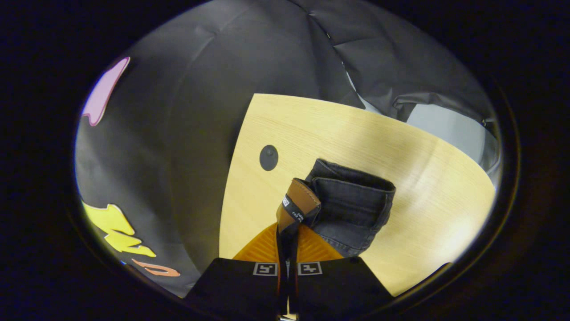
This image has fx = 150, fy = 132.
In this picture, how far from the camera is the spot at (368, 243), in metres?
0.155 metres
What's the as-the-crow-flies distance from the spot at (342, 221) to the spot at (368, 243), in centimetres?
6.1 centimetres
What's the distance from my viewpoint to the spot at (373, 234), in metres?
0.155 metres
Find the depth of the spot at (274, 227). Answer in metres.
0.124 metres
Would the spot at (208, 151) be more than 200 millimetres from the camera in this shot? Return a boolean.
true
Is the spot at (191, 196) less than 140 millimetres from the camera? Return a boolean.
false
